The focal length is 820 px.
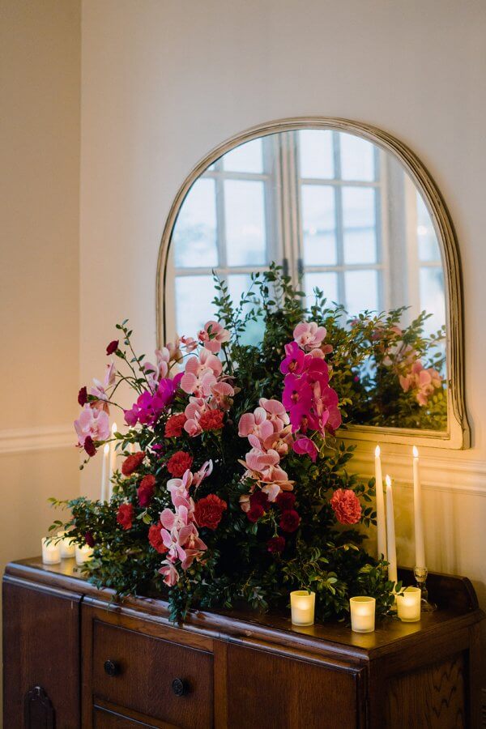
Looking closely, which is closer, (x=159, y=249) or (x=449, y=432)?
(x=449, y=432)

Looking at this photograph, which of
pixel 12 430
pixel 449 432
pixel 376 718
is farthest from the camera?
pixel 12 430

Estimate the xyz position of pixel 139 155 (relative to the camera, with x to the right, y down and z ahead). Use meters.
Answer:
(-0.33, -0.66, 2.59)

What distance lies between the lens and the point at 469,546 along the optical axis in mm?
1817

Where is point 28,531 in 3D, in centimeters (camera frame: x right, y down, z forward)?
(-69, 54, 263)

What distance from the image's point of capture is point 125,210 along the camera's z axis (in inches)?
104

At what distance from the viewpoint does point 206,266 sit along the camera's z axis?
2.36 meters

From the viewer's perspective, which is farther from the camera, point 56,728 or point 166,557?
point 56,728

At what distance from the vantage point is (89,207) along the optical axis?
110 inches

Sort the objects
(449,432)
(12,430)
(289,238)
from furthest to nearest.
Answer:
(12,430), (289,238), (449,432)

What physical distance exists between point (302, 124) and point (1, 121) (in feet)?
3.52

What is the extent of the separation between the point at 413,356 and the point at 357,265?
28 cm

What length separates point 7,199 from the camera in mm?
2621

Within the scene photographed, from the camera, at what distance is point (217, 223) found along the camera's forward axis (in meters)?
2.33

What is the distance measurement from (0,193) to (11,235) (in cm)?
13

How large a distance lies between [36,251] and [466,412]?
156 centimetres

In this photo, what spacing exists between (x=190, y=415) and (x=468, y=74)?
3.15ft

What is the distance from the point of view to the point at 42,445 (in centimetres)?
270

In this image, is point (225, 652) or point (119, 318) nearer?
point (225, 652)

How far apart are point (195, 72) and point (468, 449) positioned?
138 cm

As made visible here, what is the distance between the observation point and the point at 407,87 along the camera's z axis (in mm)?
1901

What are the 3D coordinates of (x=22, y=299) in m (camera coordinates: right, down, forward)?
(-0.72, -0.21, 2.66)

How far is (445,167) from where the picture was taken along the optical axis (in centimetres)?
183
